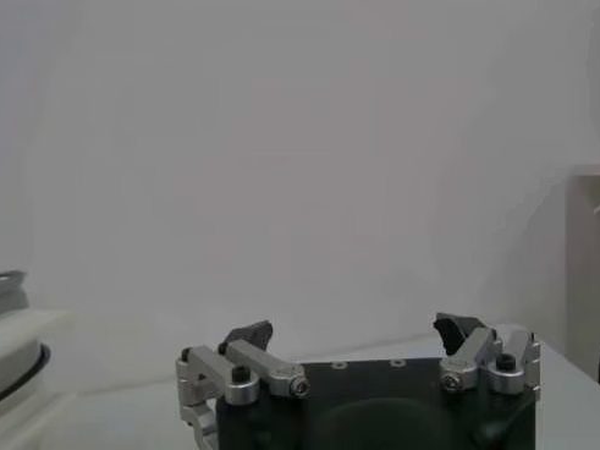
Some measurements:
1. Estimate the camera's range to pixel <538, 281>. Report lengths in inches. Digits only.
22.8
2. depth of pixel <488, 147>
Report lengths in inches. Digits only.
22.0
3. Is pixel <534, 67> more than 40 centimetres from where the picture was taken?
Yes.
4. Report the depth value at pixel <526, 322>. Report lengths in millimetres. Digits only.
588
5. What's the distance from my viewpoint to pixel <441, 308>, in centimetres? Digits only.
59.3
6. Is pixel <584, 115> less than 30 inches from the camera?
Yes.
